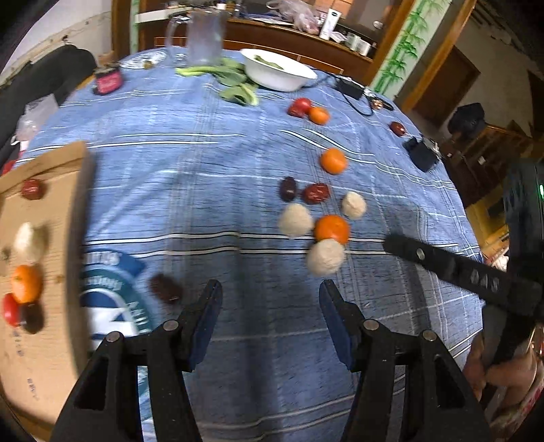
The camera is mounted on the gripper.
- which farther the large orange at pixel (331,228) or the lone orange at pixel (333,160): The lone orange
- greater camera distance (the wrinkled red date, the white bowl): The white bowl
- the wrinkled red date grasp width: 2 cm
